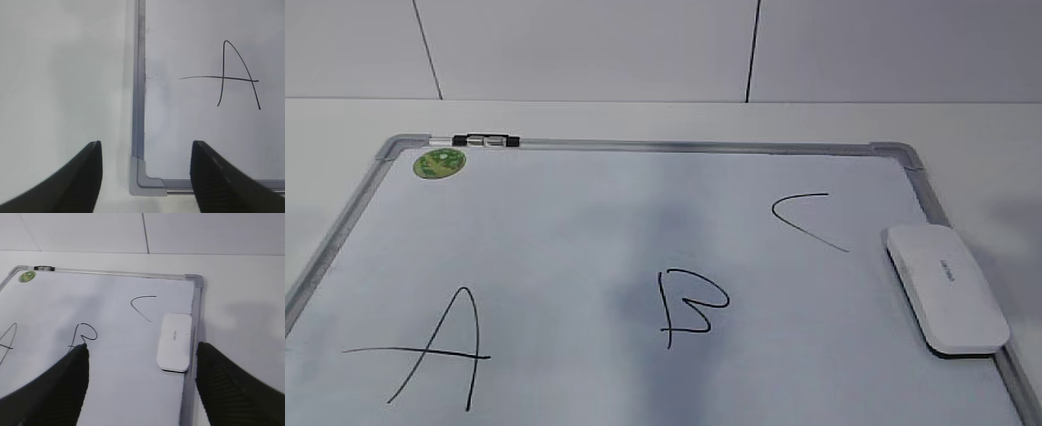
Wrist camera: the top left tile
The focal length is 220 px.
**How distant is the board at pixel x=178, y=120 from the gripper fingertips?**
approx. 19.0 cm

